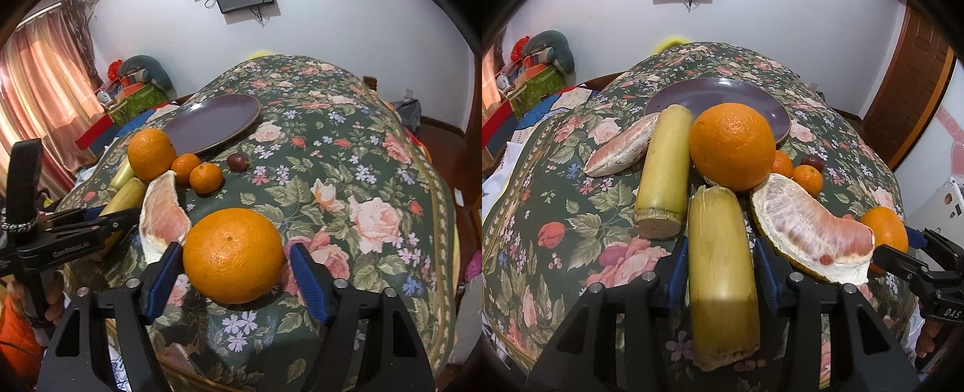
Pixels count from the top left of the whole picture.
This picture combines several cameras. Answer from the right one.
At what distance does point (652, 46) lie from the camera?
96.2 centimetres

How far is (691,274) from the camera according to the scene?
92 mm

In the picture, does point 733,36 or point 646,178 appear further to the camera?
point 733,36

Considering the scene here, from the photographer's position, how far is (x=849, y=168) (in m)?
0.210

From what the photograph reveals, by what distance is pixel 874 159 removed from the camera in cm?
28.2

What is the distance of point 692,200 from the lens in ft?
0.402

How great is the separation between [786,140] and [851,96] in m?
2.128

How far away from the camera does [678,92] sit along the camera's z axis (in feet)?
0.815

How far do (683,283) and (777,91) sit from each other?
15.96 inches

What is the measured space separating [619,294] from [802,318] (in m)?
0.075

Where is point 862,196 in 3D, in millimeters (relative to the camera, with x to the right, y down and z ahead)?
(171, 2, 182)

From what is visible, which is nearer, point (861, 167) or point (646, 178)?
point (646, 178)

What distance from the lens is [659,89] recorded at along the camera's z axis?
0.318 meters

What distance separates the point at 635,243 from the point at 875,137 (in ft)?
7.847

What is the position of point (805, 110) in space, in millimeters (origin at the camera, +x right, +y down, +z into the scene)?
(150, -155, 293)

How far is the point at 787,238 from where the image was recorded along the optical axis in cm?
11.8

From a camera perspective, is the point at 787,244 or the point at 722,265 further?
the point at 787,244
